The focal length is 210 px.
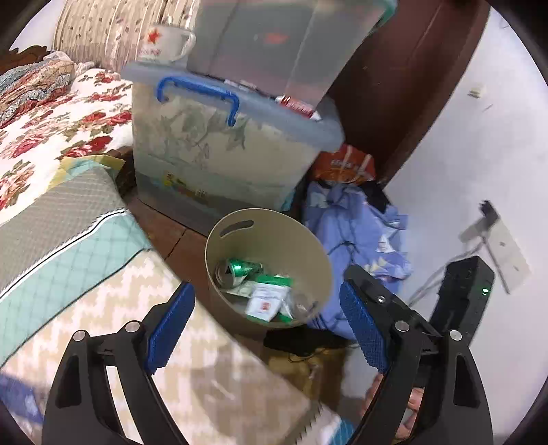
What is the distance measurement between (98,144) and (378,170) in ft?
4.20

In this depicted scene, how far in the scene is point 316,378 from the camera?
798 millimetres

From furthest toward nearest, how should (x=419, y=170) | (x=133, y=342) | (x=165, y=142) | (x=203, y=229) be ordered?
1. (x=419, y=170)
2. (x=203, y=229)
3. (x=165, y=142)
4. (x=133, y=342)

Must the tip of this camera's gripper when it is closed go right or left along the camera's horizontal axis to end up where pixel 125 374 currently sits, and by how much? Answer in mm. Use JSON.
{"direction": "left", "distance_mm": 43}

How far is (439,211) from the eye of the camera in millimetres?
575

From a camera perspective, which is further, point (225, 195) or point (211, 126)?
point (225, 195)

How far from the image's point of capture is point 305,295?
0.37m

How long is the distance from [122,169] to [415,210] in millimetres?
1036

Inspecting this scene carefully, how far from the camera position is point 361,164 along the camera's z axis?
0.97 meters

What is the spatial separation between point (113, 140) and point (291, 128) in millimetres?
523

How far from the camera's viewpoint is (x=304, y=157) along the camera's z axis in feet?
1.12

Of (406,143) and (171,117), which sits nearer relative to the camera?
(171,117)

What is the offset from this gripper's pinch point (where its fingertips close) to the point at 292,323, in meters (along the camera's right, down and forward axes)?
(0.032, 0.091, 0.131)

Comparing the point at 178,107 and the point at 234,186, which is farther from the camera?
the point at 234,186

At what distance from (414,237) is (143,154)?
0.92 meters

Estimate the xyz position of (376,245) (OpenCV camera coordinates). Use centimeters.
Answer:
(38.6, 5.4, 68.4)

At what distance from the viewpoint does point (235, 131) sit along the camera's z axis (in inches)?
12.38

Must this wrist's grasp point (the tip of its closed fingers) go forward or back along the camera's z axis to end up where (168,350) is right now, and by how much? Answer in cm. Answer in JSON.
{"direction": "back", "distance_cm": 6.3}

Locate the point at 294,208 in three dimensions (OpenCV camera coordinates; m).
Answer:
(0.096, -0.079, 0.769)

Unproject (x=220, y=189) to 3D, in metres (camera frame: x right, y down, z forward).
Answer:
(-0.097, -0.082, 0.413)

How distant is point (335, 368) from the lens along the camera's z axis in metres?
0.79

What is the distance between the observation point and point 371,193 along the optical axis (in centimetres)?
81.1

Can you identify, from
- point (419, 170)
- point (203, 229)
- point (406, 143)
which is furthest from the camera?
point (406, 143)

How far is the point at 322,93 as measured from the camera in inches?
12.50

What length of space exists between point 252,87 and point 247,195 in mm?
207

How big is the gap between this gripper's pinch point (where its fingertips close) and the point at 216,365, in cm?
13.0

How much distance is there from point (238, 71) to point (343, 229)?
553 millimetres
